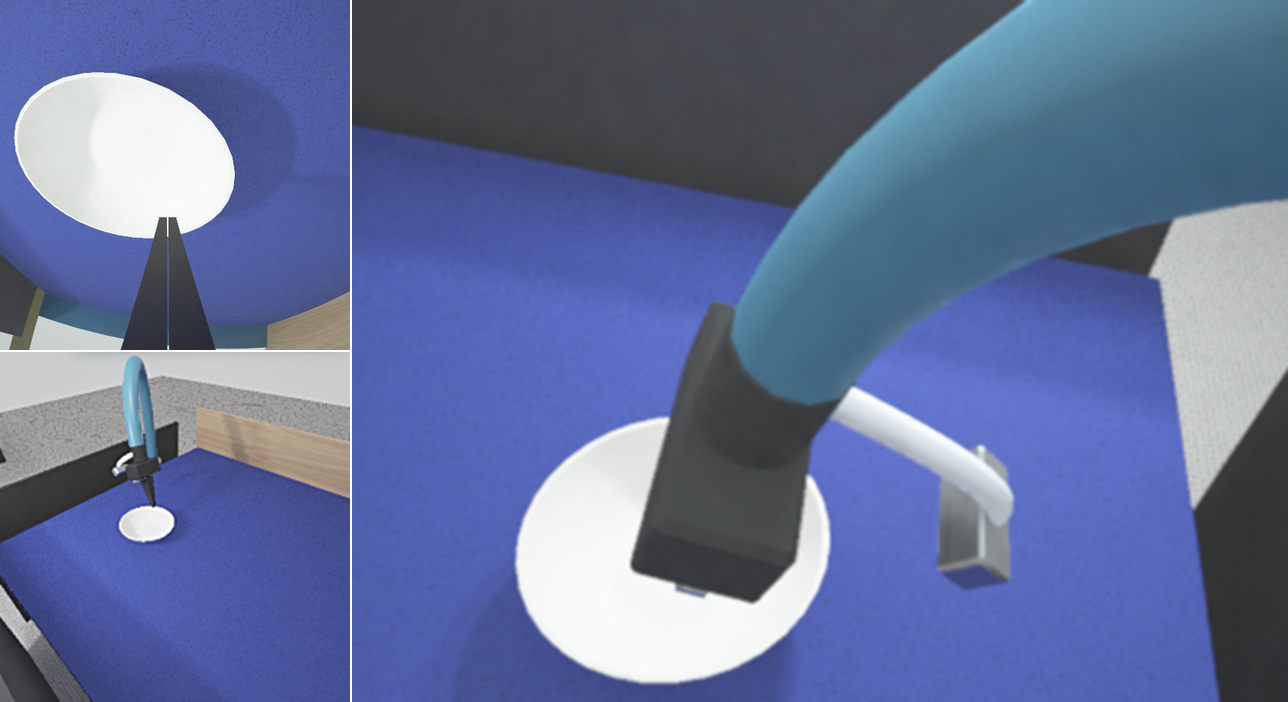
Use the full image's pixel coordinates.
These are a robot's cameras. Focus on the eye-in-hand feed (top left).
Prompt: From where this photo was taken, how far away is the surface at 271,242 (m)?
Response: approx. 0.337 meters

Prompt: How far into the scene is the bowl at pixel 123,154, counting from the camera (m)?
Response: approx. 0.226 meters

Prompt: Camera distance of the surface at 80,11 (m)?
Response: approx. 0.131 meters

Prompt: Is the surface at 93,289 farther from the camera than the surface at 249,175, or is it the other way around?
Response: the surface at 93,289

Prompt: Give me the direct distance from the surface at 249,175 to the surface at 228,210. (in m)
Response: approx. 0.065 meters

